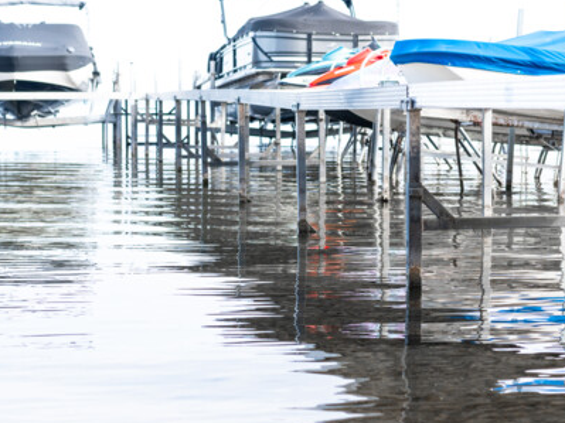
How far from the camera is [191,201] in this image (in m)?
12.8

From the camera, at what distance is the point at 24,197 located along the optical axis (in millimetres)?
13206

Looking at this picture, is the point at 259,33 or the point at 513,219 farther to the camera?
the point at 259,33

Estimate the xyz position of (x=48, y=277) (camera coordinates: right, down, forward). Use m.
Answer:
(-1.19, 0.34, 6.82)

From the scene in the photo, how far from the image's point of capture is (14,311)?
5.65m

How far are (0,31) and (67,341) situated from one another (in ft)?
63.7

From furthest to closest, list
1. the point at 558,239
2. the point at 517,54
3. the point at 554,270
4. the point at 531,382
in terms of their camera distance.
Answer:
the point at 517,54 → the point at 558,239 → the point at 554,270 → the point at 531,382

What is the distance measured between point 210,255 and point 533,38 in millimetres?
4708

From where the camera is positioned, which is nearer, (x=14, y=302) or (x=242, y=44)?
(x=14, y=302)

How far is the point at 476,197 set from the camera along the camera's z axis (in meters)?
14.0

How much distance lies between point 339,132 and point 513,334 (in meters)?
17.0

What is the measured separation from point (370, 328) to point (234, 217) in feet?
18.5

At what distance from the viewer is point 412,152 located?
20.6 feet

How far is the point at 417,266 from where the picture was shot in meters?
6.19

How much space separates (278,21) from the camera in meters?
17.9

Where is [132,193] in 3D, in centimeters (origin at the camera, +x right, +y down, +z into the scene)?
(-157, -19, 1402)

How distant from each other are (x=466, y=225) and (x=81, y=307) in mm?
1920

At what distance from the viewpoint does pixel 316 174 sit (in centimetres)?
1853

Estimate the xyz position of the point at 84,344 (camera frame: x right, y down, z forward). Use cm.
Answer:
(-73, 49, 488)

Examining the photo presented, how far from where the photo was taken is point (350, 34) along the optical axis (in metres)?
18.2

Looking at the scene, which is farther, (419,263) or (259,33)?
(259,33)

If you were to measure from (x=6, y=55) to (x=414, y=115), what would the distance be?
17.6 metres

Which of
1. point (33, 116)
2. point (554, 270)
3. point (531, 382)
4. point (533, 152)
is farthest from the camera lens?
point (533, 152)
